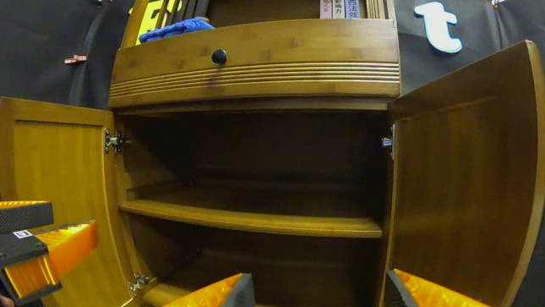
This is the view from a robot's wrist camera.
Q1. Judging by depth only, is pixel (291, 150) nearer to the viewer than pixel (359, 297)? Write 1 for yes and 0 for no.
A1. 0

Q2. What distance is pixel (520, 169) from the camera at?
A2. about 102 millimeters

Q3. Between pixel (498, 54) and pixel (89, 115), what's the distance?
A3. about 593 millimeters

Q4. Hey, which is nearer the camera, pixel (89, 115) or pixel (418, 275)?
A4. pixel (418, 275)

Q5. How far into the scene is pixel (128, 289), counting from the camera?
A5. about 497 millimeters

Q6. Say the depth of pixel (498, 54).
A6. about 112 millimeters

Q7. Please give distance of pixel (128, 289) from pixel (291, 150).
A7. about 639 millimeters

